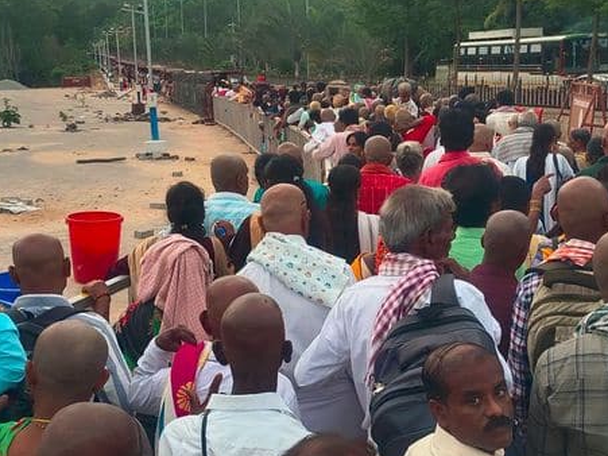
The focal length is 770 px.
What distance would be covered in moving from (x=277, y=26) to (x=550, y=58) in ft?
72.2

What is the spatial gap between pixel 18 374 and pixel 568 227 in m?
2.27

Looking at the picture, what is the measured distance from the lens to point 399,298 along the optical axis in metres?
2.77

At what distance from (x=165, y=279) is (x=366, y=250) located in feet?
5.26

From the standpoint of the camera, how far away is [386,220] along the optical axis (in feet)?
10.1

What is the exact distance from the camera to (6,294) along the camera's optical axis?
4534 millimetres

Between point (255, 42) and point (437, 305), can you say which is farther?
point (255, 42)

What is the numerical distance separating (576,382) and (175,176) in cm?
1587

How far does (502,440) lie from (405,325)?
71cm

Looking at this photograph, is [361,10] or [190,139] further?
[361,10]

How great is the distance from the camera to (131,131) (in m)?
29.8

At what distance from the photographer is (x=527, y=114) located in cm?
808

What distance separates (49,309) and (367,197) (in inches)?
121

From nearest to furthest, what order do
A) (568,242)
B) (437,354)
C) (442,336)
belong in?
(437,354) → (442,336) → (568,242)

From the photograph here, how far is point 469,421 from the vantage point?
1.96 metres

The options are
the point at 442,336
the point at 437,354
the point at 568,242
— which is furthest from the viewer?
the point at 568,242

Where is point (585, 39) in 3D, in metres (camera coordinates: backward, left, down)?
(-32.15, -11.87, -7.92)

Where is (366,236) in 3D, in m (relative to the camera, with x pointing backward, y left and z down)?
(-4.84, -0.39, 0.05)

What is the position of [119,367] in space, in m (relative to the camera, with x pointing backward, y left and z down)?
(-2.81, 0.67, 0.50)

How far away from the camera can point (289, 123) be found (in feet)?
45.6

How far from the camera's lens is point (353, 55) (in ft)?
144

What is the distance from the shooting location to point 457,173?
13.4ft

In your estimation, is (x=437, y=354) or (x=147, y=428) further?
(x=147, y=428)
